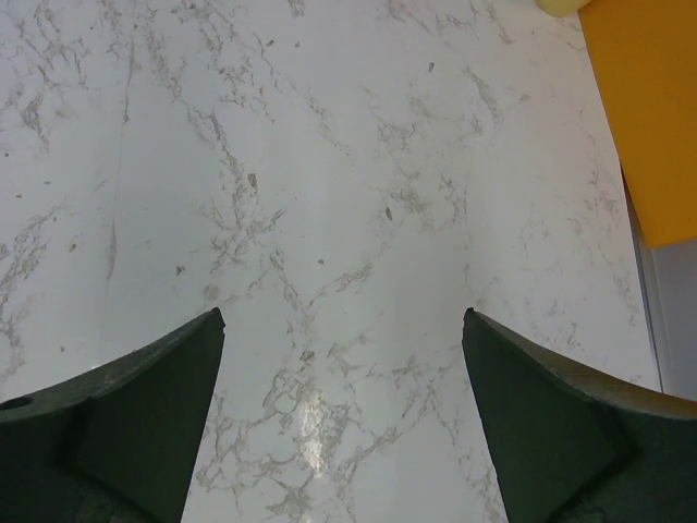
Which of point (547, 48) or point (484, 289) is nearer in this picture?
point (484, 289)

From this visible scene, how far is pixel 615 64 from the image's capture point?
0.475 metres

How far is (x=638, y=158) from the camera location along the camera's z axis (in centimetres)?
46.1

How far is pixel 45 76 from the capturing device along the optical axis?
362 millimetres

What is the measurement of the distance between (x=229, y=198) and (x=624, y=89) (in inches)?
17.49

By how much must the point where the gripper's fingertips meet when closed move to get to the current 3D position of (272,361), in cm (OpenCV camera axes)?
(-5.9, 6.1, 20.3)

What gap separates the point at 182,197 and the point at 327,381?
200 millimetres

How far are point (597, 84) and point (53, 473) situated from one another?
60.0 cm

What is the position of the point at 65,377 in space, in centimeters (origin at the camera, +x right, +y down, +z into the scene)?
(-21.2, 8.7, 31.8)

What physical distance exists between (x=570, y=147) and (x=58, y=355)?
0.527 m

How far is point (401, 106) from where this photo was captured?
431mm

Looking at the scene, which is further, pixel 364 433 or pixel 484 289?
pixel 484 289

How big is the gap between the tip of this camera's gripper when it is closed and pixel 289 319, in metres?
0.220

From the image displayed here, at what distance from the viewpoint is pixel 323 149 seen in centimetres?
40.3

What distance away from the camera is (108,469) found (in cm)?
7.9

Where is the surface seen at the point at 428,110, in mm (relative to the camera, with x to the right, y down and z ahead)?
(85, -156, 437)

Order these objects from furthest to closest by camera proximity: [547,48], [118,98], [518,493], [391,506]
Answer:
[547,48], [118,98], [391,506], [518,493]

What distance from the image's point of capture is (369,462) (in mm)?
351

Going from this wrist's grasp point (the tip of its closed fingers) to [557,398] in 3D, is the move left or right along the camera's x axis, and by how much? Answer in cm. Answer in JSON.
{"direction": "right", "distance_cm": 4.3}

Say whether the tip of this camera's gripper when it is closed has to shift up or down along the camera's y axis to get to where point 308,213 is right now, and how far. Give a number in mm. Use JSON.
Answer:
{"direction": "up", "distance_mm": 65}

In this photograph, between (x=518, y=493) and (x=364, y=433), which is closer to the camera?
(x=518, y=493)

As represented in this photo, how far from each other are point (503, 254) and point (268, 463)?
287mm

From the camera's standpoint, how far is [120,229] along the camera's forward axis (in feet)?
1.145

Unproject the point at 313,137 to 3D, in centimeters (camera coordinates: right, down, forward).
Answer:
(-3.2, -11.8, 40.3)

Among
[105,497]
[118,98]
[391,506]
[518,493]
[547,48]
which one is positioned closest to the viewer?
[105,497]

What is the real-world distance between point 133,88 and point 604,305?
1.640 ft

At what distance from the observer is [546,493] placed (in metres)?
0.089
